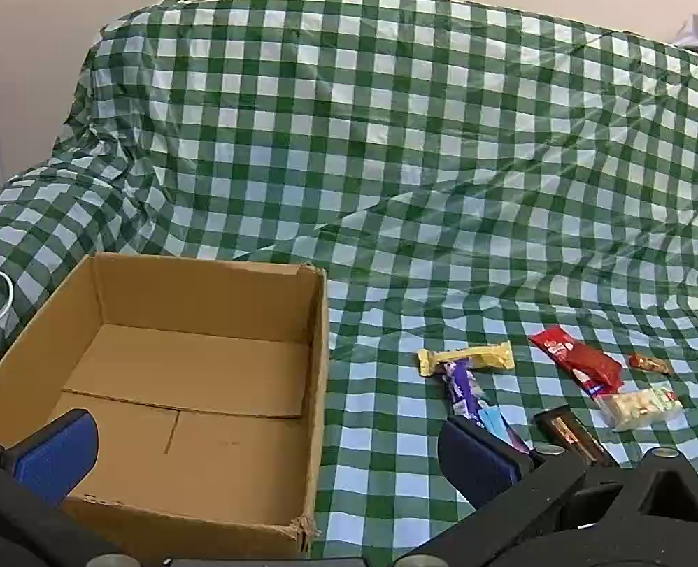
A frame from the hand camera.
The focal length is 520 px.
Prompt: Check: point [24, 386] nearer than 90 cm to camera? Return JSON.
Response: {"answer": true}

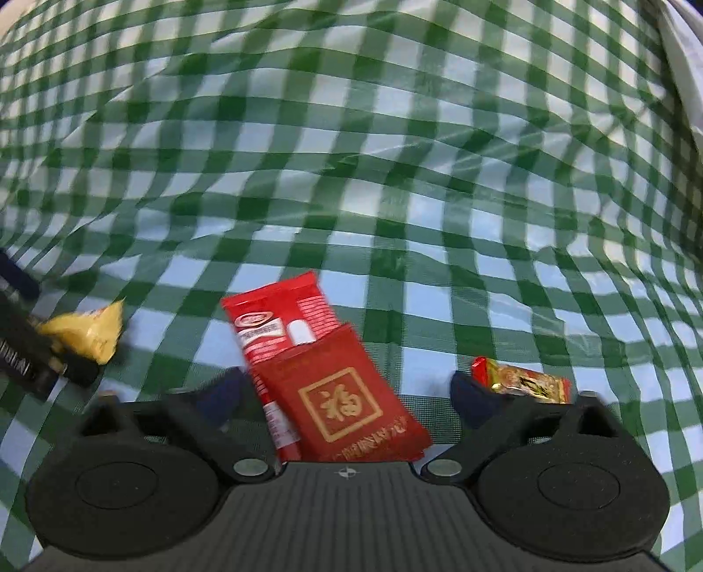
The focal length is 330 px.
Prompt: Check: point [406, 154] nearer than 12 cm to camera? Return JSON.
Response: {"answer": false}

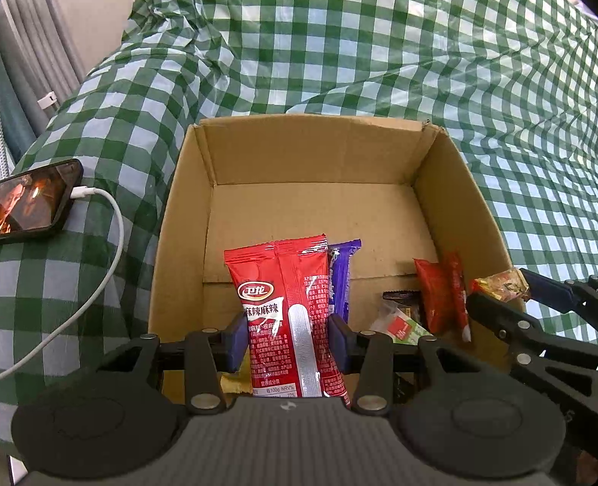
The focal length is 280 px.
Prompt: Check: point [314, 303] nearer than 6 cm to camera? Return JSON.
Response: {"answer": false}

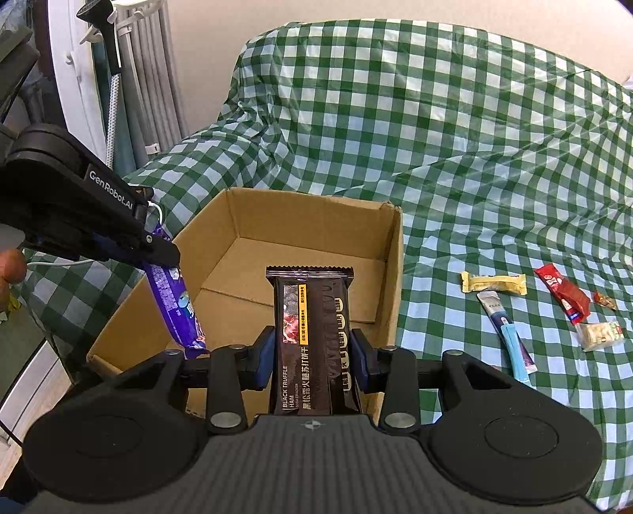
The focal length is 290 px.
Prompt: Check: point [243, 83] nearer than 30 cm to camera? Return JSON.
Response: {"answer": false}

